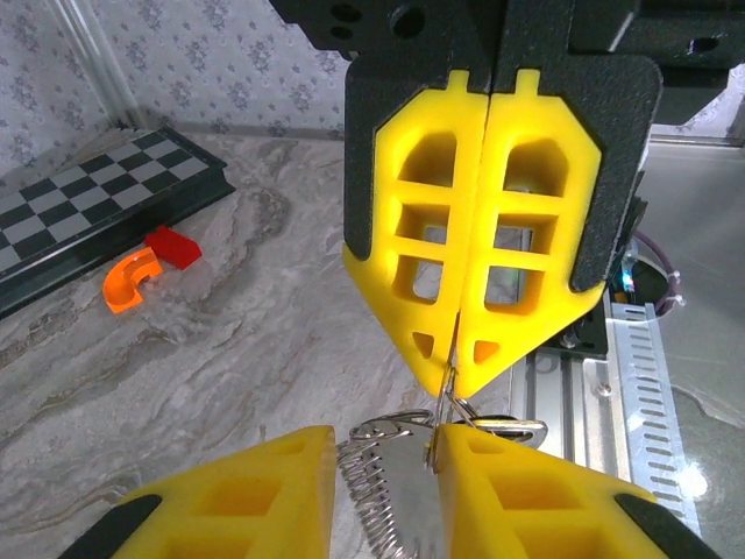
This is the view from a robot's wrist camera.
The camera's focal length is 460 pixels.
1. Find the distance between the red block and the camera.
Roughly 0.529 metres.
2. Tell me if the red block is wider than 0.048 metres.
No.
